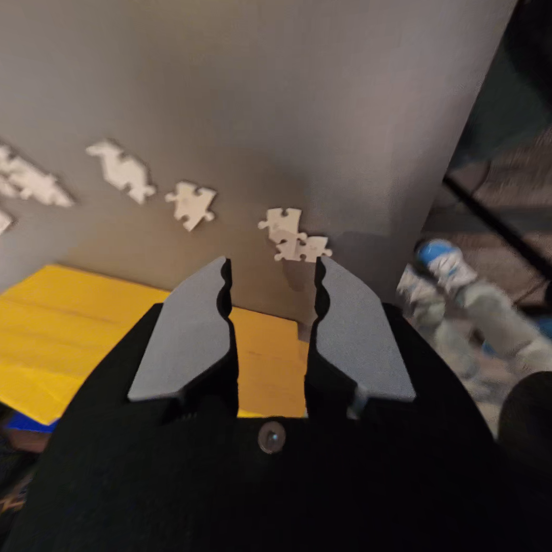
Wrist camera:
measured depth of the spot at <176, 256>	210 mm.
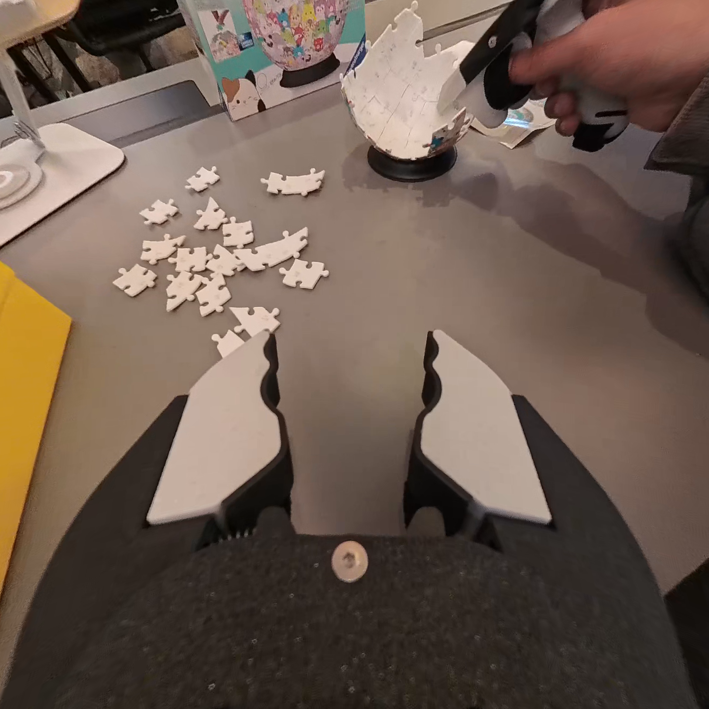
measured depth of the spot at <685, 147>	180 mm.
